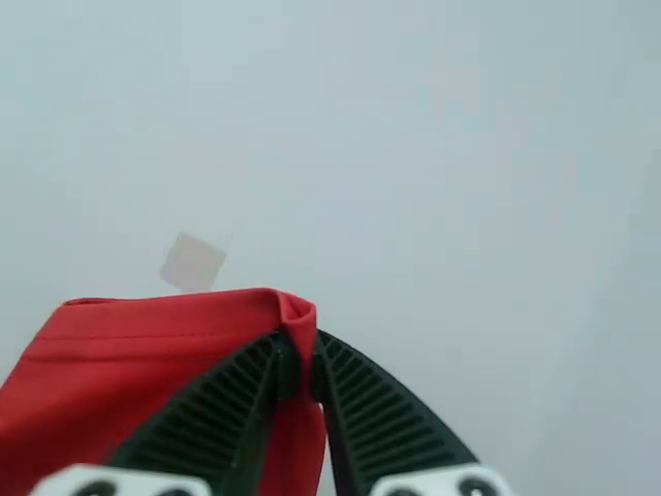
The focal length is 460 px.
Prompt: how far away is pixel column 89, row 120 from the camera in this shot
(in cm)
Response: 50.9

Prompt: Depth to pixel column 281, row 248, please. (in cm)
Response: 55.3

Prompt: What's the distance to pixel column 437, row 309 from the camera position, in cm?
Response: 56.4

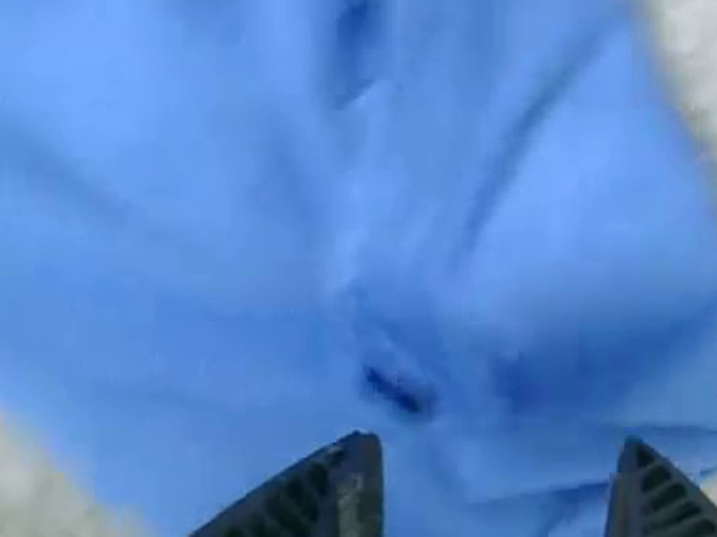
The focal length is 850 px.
Prompt: how far away is pixel column 352, row 466 from the camera in this shot
(in cm)
Response: 12.2

Prompt: Depth to pixel column 670, row 348, please. (in cm)
Response: 17.4

Prompt: What's the distance to pixel column 661, row 76 from the camera position, in cm?
Response: 15.7

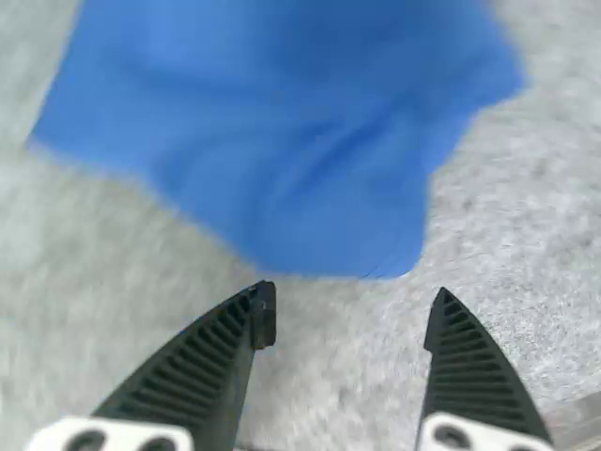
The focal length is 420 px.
Prompt: how far away is pixel column 439, row 253 from the camera in this shot
(in cm)
Response: 22.4

Prompt: Depth to pixel column 581, row 308, please. (in cm)
Response: 23.6

Prompt: What's the distance to pixel column 193, row 218 from the camera position, in cm?
Response: 19.2

